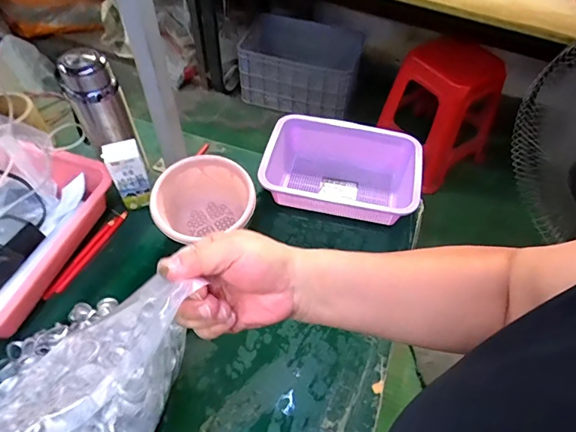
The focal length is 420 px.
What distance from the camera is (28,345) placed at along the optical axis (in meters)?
0.580

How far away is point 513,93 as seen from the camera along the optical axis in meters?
1.781

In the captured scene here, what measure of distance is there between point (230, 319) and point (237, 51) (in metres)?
1.646

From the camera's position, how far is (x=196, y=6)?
1.634 metres

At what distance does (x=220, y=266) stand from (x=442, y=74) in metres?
1.286

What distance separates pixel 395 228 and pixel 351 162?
0.524ft

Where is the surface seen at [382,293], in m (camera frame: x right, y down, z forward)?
(0.075, 0.061, 0.330)

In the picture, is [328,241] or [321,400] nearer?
[321,400]

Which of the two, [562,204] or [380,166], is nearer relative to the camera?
[562,204]

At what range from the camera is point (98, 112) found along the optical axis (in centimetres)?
64.8

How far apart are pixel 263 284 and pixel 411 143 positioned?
1.703 feet

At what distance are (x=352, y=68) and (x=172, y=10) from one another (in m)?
0.866

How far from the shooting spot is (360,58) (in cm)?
200.6

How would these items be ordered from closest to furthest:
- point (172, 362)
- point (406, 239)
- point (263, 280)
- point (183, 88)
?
point (263, 280) → point (172, 362) → point (406, 239) → point (183, 88)

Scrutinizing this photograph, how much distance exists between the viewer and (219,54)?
1.795 meters

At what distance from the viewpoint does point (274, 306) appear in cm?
31.9

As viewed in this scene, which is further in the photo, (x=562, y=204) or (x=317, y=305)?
(x=562, y=204)

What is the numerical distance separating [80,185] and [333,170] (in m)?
0.422

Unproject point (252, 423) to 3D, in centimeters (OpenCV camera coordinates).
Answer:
(-4.4, 26.3, 54.0)

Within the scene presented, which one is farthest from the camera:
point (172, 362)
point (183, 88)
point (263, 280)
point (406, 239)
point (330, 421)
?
point (183, 88)

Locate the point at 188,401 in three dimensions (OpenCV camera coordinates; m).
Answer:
(-0.126, 0.239, 0.554)

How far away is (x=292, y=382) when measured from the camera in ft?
1.861

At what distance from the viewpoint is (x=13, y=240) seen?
59.9 cm
